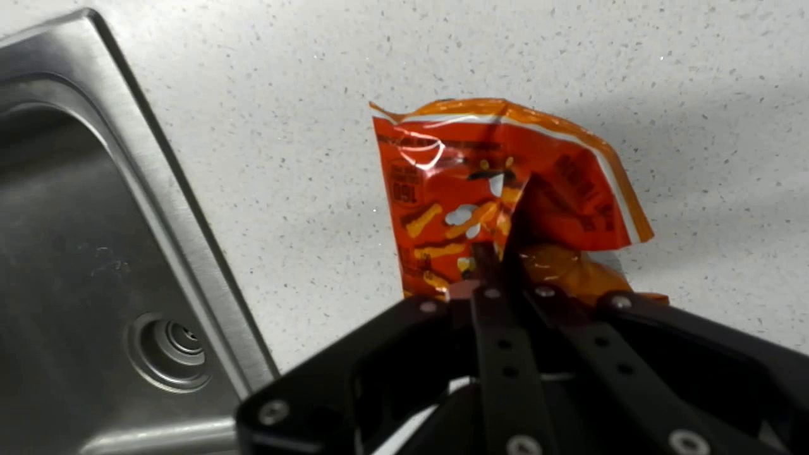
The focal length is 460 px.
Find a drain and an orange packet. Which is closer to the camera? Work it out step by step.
Drain: pixel (164, 346), depth ≈ 59.9 cm
Orange packet: pixel (481, 155), depth ≈ 15.2 cm
Depths: 15.2 < 59.9
Closer to the camera: orange packet
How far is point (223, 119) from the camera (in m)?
0.303
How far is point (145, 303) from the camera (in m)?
0.542
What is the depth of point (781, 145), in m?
0.263
